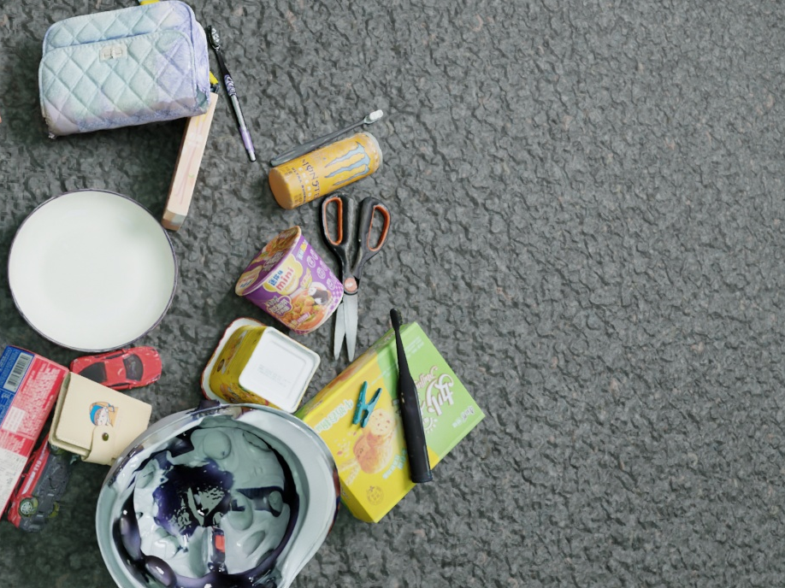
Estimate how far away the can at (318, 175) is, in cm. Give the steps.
Opposite edges: (271, 192), (379, 146)
True size parallel to the image plane ≈ 15.3 cm
Size in pixels = √((379 − 271)² + (192 − 146)²) = 117 px
Focal length ≈ 780 px
Distance = focal length × true size / size in pixels = 780 × 15.3 / 117 = 102.0 cm
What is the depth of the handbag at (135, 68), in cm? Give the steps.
Opposite edges: (38, 79), (207, 54)
True size parallel to the image plane ≈ 19.8 cm
Size in pixels = √((207 − 38)² + (79 − 54)²) = 171 px
Distance = focal length × true size / size in pixels = 780 × 19.8 / 171 = 90.3 cm
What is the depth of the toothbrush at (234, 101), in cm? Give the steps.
Opposite edges: (209, 26), (252, 162)
True size parallel to the image plane ≈ 18.6 cm
Size in pixels = √((252 − 209)² + (162 − 26)²) = 143 px
Distance = focal length × true size / size in pixels = 780 × 18.6 / 143 = 101.5 cm
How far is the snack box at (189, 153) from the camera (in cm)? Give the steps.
Opposite edges: (210, 93), (174, 230)
True size parallel to the image plane ≈ 17.3 cm
Size in pixels = √((210 − 174)² + (230 − 93)²) = 142 px
Distance = focal length × true size / size in pixels = 780 × 17.3 / 142 = 95.0 cm
